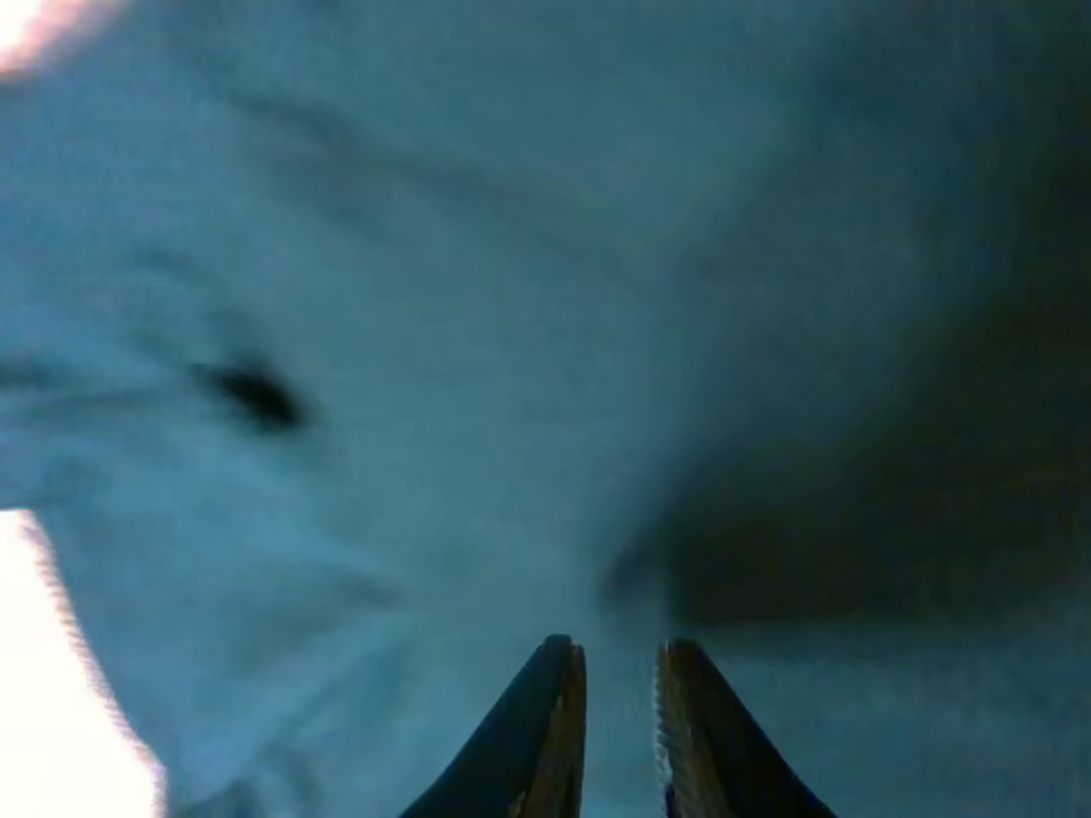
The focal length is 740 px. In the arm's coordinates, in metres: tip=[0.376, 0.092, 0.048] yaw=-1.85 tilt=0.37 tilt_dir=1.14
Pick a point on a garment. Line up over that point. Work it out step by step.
Garment: at (787, 316)
Where the gripper would land: (683, 554)
Gap right in the picture ~ 0.013 m
Gap up in the picture ~ 0.041 m
Picture right, in the arm's axes = (cos(yaw), sin(yaw)) = (cos(-1.85), sin(-1.85)) = (-0.276, -0.961)
Picture up, in the arm's axes = (-sin(yaw), cos(yaw)) = (0.961, -0.276)
Move = gap right * picture right + gap up * picture up = 0.013 * (-0.276, -0.961) + 0.041 * (0.961, -0.276) = (0.036, -0.024) m
Target = tip + move = (0.376, 0.092) + (0.036, -0.024) = (0.412, 0.068) m
Length of the move = sqrt(0.036**2 + (-0.024)**2) = 0.043 m
Lined up to begin with (within 0.02 m)? 0.043 >= 0.02, so no
